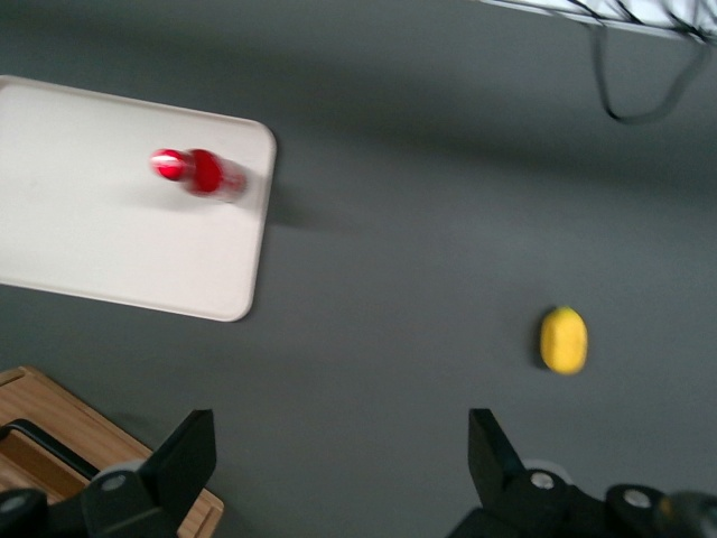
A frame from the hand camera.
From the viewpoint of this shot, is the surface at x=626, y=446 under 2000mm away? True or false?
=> true
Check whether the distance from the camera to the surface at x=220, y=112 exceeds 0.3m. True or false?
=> true
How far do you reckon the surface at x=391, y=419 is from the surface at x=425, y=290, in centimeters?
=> It comes to 18.7cm.
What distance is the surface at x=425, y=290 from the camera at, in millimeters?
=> Maybe 588mm.
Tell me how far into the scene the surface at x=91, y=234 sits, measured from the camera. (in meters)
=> The depth is 0.569m.
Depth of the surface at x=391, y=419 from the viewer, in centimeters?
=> Estimated at 60.3cm.
